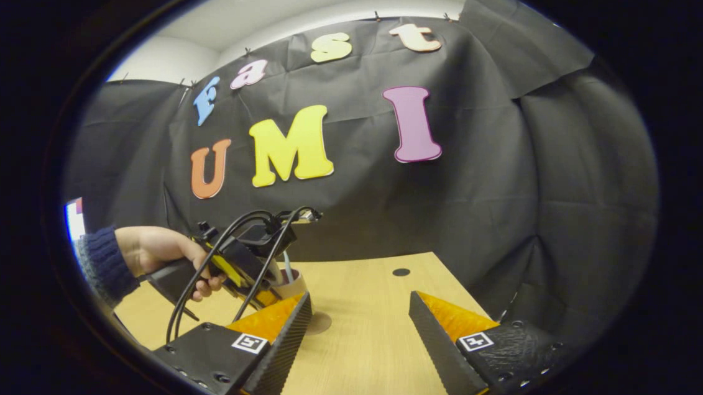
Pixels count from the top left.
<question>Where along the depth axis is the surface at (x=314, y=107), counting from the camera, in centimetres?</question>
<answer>It's 71 cm away.</answer>
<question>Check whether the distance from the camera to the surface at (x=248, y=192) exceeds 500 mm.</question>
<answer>Yes.</answer>
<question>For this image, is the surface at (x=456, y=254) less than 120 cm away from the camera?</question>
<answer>Yes.</answer>
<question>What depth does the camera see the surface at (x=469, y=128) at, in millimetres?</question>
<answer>Depth: 574 mm.</answer>
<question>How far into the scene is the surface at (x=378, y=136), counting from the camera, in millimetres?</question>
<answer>Estimated at 643 mm.</answer>
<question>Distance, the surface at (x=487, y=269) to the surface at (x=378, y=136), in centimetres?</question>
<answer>It's about 70 cm.</answer>
